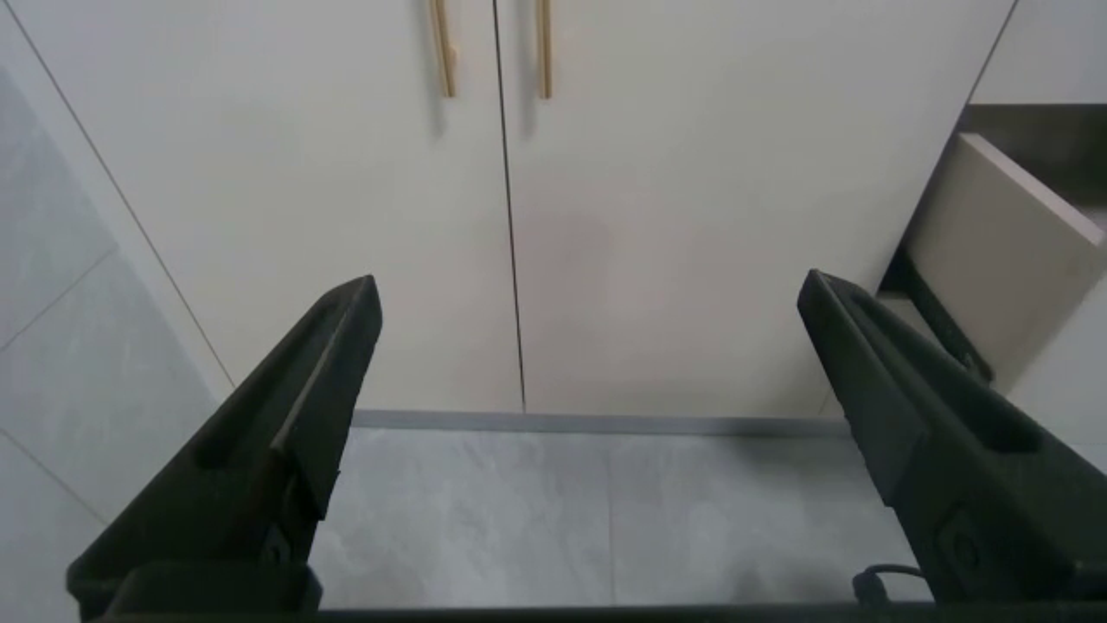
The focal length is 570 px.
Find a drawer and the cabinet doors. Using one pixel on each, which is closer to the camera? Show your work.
Drawer: pixel (1014, 243), depth ≈ 43.3 cm
Cabinet doors: pixel (694, 206), depth ≈ 52.9 cm
Depths: 43.3 < 52.9
Closer: drawer
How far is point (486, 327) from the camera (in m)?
0.64
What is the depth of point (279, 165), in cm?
52.2
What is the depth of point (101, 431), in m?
0.60
